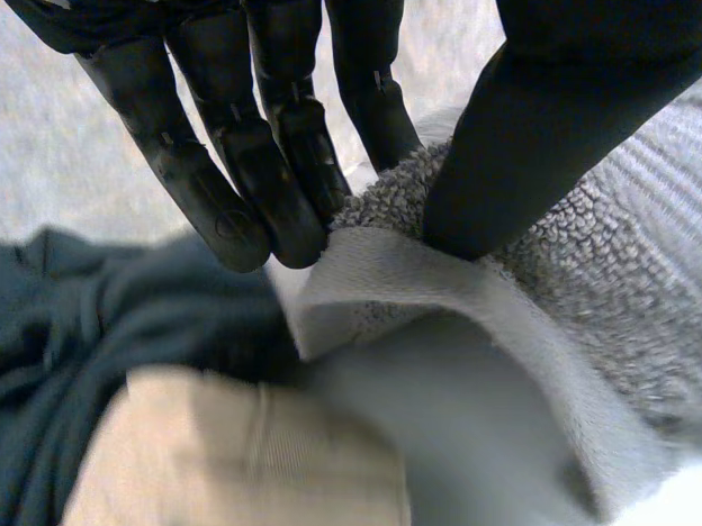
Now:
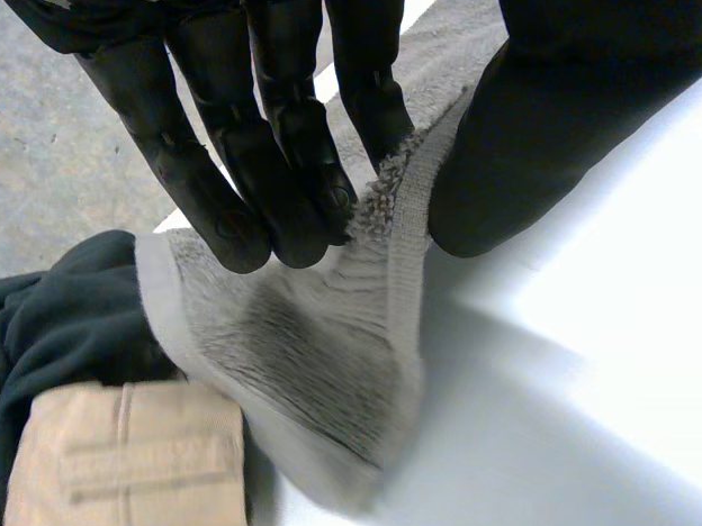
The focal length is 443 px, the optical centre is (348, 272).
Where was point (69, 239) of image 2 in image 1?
[164, 222]
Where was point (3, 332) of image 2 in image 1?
[100, 297]
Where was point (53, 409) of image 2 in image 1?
[165, 398]
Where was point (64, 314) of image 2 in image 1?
[176, 289]
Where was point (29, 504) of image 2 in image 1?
[113, 513]
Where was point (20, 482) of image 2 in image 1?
[105, 479]
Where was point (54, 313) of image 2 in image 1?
[165, 285]
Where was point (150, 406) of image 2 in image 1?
[296, 428]
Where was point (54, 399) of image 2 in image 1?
[164, 385]
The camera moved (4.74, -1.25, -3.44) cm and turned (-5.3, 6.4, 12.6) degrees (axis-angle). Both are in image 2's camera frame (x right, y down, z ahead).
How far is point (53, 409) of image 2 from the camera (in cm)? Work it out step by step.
In image 1: (165, 398)
Lens distortion: small
With the camera's turn undone = (165, 398) rotated by (5.3, -6.4, -12.6) degrees = (139, 403)
Parallax in x = 139 − 53 = 86 px
Pixels from centre = 139 − 348 = -209 px
Depth = (focal length × move right − pixels from centre × move ahead) / parallax = (443 × 4.74 − (-209) × (-3.44)) / 86 = (2099.82 − 718.96) / 86 = 1380.86 / 86 = 16.1 cm
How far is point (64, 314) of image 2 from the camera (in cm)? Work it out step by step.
In image 1: (176, 289)
Lens distortion: small
With the camera's turn undone = (176, 289) rotated by (5.3, -6.4, -12.6) degrees = (121, 293)
Parallax in x = 121 − 64 = 57 px
Pixels from centre = 121 − 348 = -227 px
Depth = (focal length × move right − pixels from centre × move ahead) / parallax = (443 × 4.74 − (-227) × (-3.44)) / 57 = (2099.82 − 780.88) / 57 = 1318.94 / 57 = 23.1 cm
